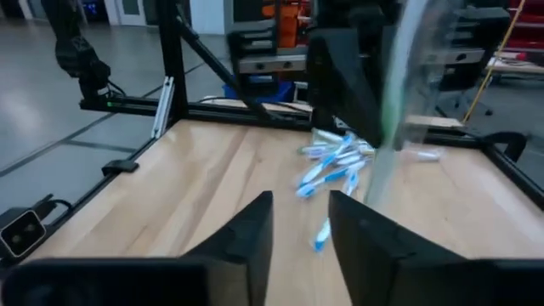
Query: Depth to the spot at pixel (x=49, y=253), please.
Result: Looks like 13.3 inches.
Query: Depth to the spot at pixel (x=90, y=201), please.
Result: Looks like 16.7 inches.
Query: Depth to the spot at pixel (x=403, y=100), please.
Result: Looks like 5.1 inches.
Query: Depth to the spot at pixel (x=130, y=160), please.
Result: Looks like 20.7 inches.
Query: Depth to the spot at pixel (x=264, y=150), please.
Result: Looks like 23.1 inches.
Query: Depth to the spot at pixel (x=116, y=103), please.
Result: Looks like 28.9 inches.
